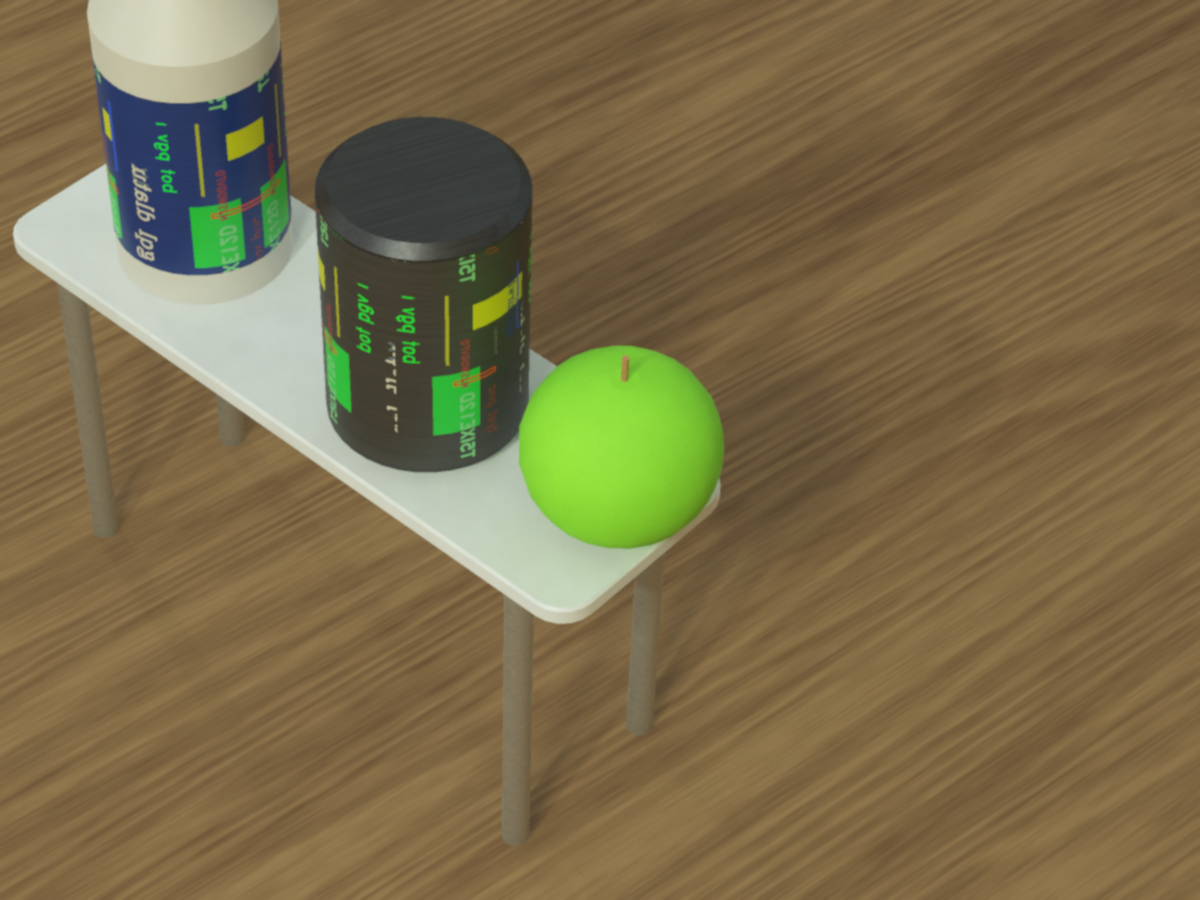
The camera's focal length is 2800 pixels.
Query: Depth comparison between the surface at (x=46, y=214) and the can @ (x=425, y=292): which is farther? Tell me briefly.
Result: The surface at (x=46, y=214) is the more distant one.
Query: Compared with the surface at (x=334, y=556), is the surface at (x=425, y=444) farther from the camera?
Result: No
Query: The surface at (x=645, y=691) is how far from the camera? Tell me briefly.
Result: Depth: 110.7 cm.
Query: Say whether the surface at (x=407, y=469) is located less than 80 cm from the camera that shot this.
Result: No
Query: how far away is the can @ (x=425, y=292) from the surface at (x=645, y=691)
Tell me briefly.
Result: The distance is about 23.8 cm.
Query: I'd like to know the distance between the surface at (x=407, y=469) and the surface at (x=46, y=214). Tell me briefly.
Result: Best guess: 20.3 cm.
